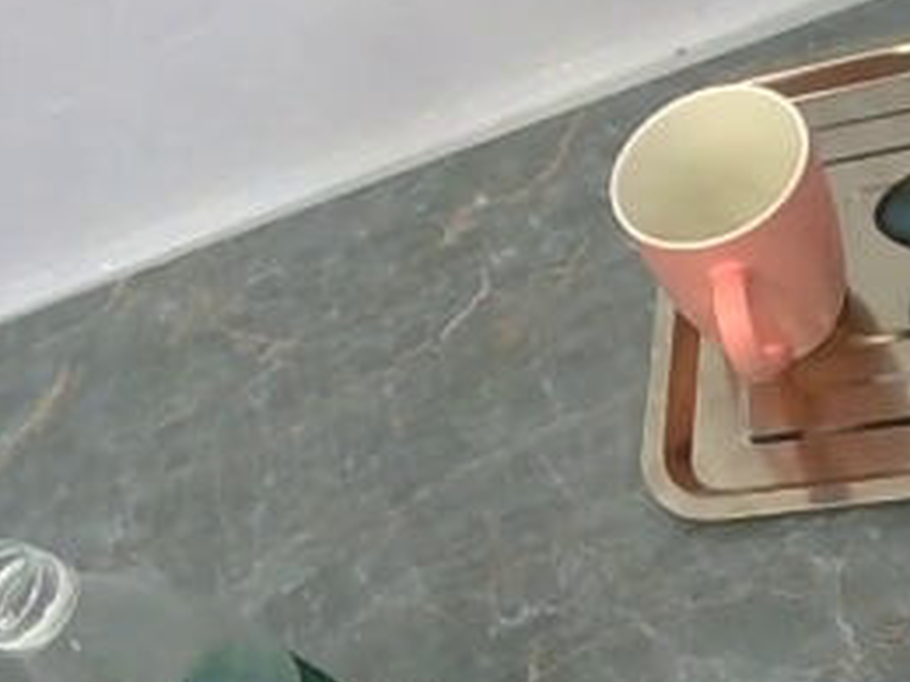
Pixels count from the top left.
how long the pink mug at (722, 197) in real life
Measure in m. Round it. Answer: 0.12 m
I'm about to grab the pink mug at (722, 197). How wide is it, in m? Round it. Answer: 0.08 m
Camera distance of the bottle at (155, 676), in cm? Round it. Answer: 43 cm
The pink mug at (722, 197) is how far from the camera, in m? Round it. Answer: 0.58 m
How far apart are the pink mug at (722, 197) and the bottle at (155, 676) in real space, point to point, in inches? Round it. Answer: 12 in
